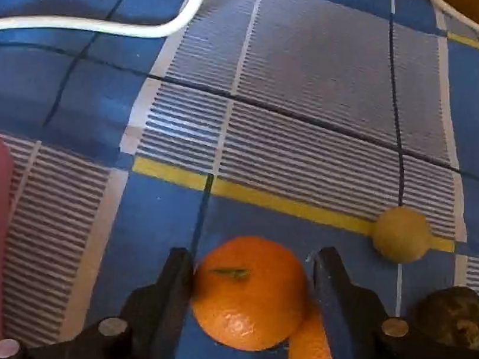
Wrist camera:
Assuming identical actual sizes, which would cover fewer pixels: the orange near <250, 285> or the small yellowish fruit near <402, 236>?
1: the orange 2: the small yellowish fruit
2: the small yellowish fruit
Which direction, right or left, would you tug the small yellowish fruit near <402, 236> to get it farther from the middle of the image?
1: left 2: right
2: right
Towing the small yellowish fruit near <402, 236> and the orange near <250, 285> away from the lens together, is the small yellowish fruit near <402, 236> the trailing one?
1: no 2: yes
1: no
